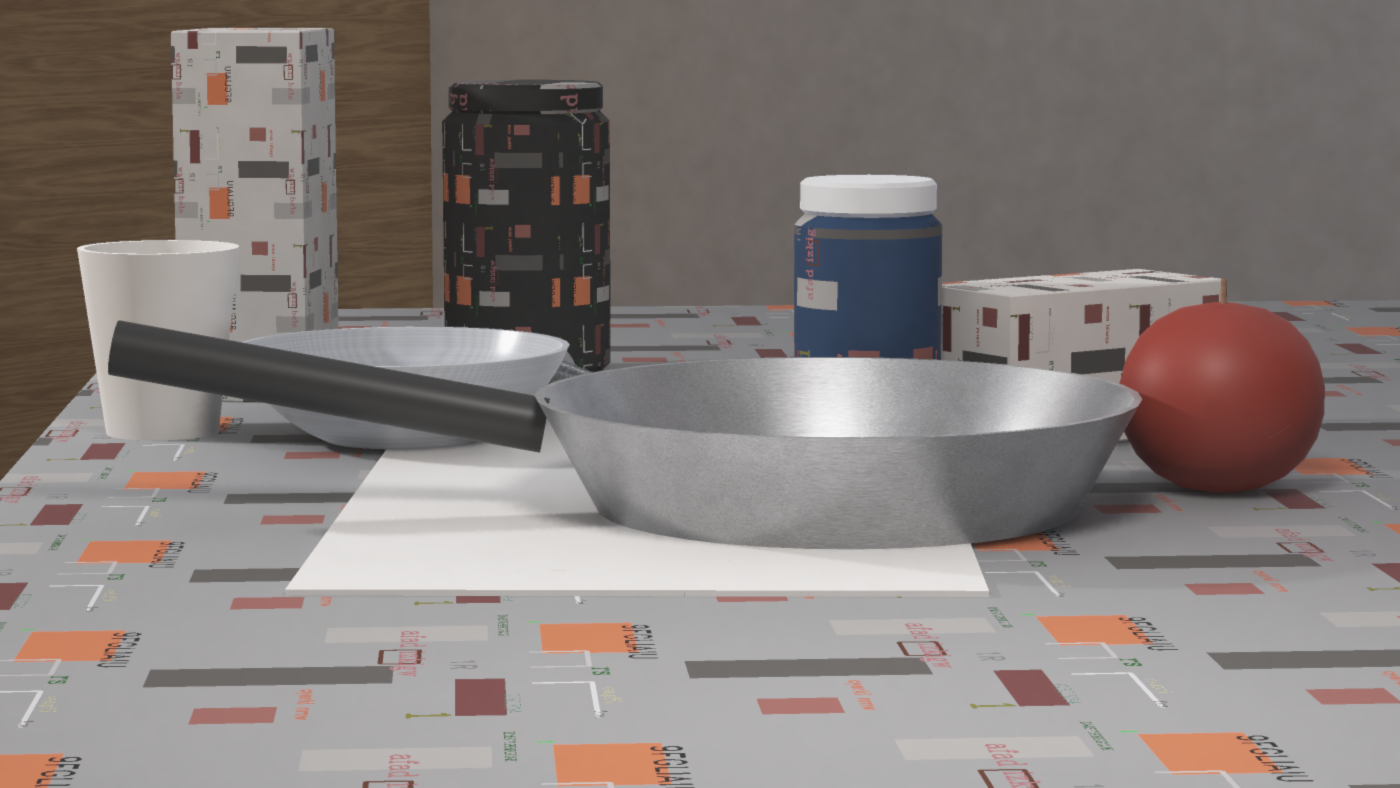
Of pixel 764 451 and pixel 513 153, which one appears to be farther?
pixel 513 153

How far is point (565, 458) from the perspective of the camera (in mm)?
1410

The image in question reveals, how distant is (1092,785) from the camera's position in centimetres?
86.1

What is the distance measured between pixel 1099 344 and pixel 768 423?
166 millimetres

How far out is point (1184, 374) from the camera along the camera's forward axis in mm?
1297

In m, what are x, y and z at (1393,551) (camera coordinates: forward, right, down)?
(1.200, 0.258, 0.059)

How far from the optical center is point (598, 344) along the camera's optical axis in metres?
1.677

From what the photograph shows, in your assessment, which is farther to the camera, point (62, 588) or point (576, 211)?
point (576, 211)

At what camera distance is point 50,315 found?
16.433 ft

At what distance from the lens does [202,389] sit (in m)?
1.267

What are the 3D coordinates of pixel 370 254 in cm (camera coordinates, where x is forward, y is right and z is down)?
(553.0, -56.4, -23.9)

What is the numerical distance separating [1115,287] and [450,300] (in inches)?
15.33

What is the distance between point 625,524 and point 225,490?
19.6 cm

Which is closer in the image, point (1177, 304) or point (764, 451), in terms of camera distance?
point (764, 451)

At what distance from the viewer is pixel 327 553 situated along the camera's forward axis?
118.5cm

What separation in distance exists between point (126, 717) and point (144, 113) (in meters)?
4.275

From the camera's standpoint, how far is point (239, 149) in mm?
1587
